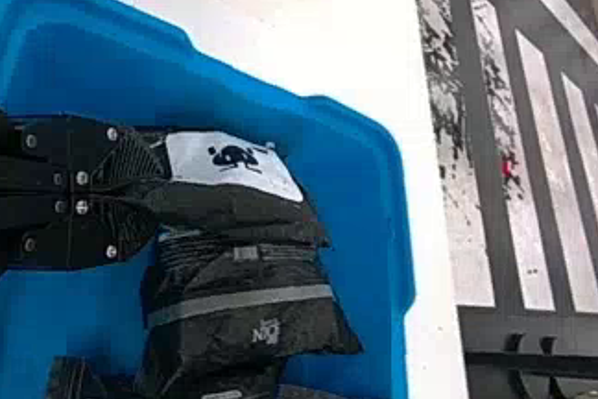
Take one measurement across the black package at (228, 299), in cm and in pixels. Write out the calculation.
Physical size: about 10.7 cm
Opposite edges: (145, 318), (326, 278)
Size in the image = sqrt((326 - 145)^2 + (318 - 278)^2) = 185 px
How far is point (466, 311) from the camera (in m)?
1.773
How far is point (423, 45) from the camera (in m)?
2.172
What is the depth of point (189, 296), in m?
0.197
